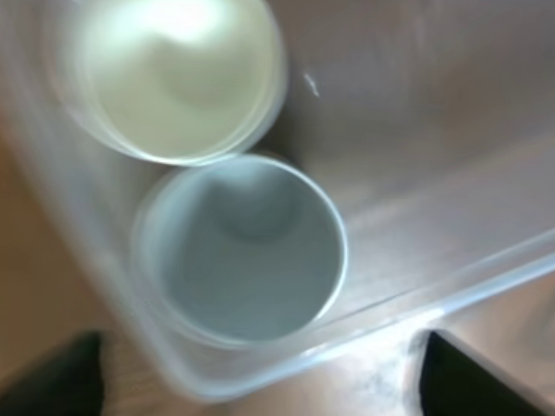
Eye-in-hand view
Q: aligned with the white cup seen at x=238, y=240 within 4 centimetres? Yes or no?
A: no
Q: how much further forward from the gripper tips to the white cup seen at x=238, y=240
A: 15.6 centimetres
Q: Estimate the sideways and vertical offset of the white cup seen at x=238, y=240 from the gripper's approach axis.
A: 0.8 centimetres left / 7.4 centimetres down
